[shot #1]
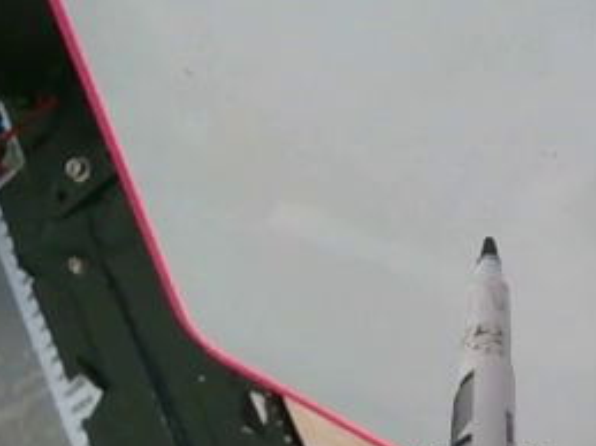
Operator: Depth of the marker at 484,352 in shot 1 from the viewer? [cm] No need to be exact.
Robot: 15
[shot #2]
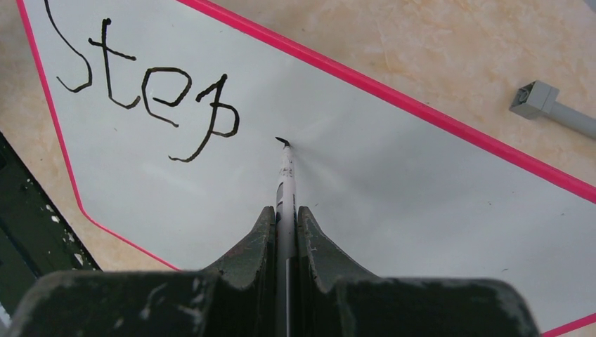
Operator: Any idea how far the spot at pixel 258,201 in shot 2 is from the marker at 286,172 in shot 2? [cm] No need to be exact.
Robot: 8
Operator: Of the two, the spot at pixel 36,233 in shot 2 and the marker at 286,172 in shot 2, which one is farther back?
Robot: spot at pixel 36,233 in shot 2
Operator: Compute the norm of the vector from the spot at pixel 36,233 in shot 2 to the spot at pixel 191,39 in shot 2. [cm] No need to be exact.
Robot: 39
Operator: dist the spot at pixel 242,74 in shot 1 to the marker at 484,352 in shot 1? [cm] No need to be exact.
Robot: 22
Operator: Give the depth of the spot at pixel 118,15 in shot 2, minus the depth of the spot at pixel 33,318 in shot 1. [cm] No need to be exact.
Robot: -43
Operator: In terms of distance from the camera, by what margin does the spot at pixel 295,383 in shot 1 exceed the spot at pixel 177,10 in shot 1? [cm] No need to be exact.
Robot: 12
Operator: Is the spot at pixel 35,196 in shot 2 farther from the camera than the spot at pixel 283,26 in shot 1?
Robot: Yes.
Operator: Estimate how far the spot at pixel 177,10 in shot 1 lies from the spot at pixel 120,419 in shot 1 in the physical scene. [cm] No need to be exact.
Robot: 28
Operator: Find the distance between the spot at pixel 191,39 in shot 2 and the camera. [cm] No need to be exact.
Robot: 17
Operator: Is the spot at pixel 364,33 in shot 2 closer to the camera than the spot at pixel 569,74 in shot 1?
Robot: No.
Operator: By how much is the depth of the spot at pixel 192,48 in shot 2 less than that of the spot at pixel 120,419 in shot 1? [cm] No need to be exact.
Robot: 39
